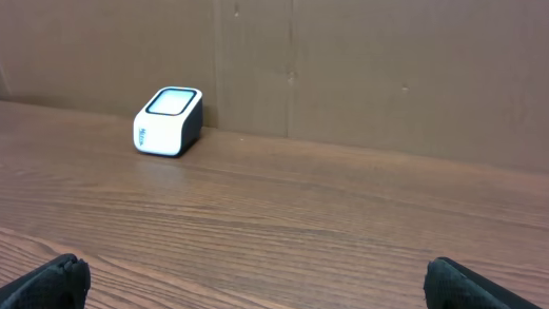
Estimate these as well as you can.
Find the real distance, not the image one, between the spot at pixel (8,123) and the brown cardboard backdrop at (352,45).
717 mm
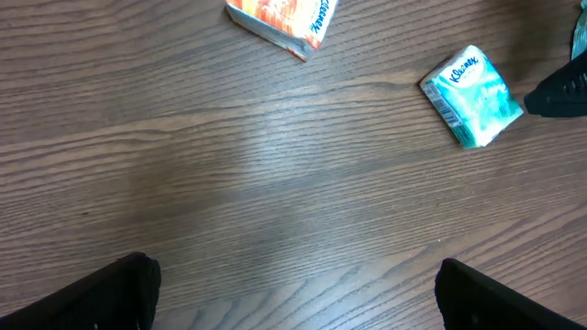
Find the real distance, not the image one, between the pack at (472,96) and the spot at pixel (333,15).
135 mm
